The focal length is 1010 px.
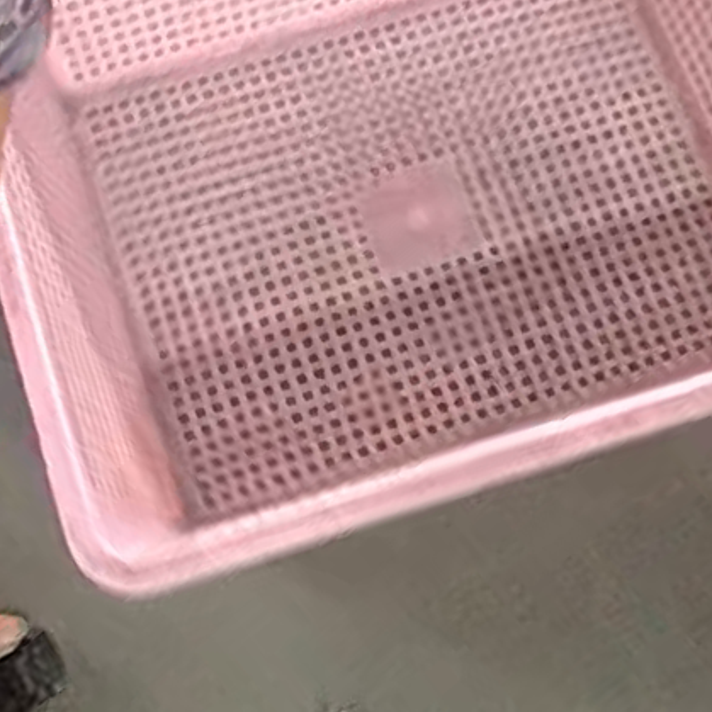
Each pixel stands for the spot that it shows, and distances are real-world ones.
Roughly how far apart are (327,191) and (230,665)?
0.24m

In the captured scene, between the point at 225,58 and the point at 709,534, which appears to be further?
the point at 225,58

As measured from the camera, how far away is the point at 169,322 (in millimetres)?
510

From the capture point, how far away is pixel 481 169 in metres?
0.54

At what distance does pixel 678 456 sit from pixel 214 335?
23.6cm

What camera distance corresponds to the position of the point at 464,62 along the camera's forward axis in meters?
0.56

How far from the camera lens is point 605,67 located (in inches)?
22.17

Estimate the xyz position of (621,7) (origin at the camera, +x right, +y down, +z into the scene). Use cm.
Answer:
(14.4, -18.9, 57.2)

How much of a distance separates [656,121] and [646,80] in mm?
24

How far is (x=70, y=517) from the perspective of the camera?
1.162 ft

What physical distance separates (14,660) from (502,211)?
1.079ft

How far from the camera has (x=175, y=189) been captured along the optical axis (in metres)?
0.53

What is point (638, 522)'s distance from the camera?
49.7 cm

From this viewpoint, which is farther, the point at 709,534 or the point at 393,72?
the point at 393,72

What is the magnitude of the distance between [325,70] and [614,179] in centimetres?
16.3

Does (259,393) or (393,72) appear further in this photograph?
(393,72)

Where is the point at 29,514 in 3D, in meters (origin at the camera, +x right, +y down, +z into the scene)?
(-0.156, 0.076, 0.472)

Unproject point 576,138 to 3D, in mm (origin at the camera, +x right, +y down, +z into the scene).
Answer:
(116, -114, 550)

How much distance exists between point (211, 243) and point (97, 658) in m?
0.21

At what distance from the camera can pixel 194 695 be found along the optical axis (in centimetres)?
46.0

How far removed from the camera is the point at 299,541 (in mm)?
366
